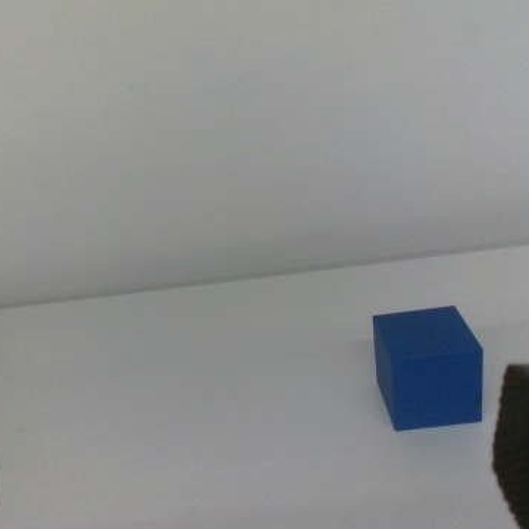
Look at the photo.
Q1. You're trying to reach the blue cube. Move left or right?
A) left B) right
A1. B) right

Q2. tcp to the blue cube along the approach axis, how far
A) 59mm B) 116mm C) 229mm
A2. C) 229mm

